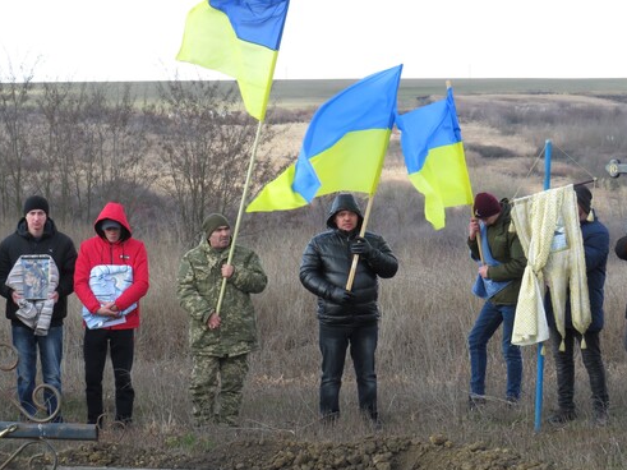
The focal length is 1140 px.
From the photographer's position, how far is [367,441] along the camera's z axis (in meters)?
7.02

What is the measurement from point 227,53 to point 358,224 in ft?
5.54

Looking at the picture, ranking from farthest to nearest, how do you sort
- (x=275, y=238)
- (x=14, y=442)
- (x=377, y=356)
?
(x=275, y=238) → (x=377, y=356) → (x=14, y=442)

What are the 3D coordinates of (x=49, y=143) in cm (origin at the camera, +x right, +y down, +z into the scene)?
(-458, -158, 1970)

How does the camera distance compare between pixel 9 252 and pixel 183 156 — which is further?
pixel 183 156

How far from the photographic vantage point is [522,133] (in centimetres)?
4975

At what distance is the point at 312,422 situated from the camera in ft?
28.4

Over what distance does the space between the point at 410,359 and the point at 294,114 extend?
48.3 meters

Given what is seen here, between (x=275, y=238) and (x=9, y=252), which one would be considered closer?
(x=9, y=252)

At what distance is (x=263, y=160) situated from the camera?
1889 cm

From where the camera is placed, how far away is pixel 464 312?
12.2 m

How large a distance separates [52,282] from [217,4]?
8.28ft

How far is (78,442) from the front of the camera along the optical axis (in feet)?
24.9

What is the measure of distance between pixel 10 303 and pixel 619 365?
5771 mm

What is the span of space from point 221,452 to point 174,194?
36.0ft

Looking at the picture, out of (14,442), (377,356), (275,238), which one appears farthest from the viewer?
(275,238)

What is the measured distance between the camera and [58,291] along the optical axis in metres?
8.97

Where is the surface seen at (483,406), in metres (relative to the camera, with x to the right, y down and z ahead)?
(1.37, 1.38, 9.14)

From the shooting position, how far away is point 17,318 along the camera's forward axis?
29.2 feet

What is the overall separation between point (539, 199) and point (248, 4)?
266cm

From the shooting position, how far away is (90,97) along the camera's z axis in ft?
67.6

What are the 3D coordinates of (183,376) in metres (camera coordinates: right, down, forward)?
(-1.21, 1.31, 10.56)
